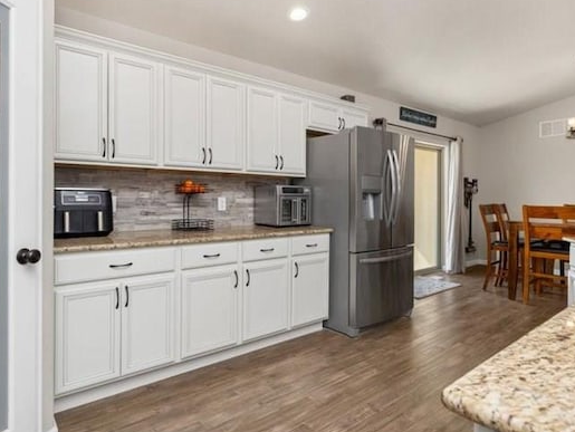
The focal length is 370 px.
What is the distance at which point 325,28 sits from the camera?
3.06 metres

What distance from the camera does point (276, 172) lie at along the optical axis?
3.33 meters

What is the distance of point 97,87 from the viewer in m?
2.36

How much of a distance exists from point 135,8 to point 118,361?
237cm

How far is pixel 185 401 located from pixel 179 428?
0.85ft

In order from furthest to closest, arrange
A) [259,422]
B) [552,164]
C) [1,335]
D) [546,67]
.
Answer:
1. [552,164]
2. [546,67]
3. [259,422]
4. [1,335]

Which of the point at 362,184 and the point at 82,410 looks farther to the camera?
the point at 362,184

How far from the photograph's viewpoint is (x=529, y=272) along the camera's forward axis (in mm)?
4355

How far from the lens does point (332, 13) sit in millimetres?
2868

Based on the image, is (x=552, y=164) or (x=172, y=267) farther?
(x=552, y=164)

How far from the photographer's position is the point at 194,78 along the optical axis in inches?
109

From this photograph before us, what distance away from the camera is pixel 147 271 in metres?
2.35

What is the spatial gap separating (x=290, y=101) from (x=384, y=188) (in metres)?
1.18

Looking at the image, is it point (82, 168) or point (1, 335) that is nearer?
point (1, 335)

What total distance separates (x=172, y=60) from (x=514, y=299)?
455cm

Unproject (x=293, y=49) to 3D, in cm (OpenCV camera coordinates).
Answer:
(5, -153, 334)

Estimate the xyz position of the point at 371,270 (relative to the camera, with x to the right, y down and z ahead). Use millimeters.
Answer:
(753, 487, 3351)

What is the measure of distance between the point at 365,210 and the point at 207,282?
154 centimetres

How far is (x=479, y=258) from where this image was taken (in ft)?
22.4

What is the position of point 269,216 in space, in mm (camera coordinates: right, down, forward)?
(-160, -4, 3359)

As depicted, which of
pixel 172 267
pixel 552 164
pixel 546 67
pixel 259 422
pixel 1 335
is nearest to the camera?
pixel 1 335

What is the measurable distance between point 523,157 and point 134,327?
6.51 m

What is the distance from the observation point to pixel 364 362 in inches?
110
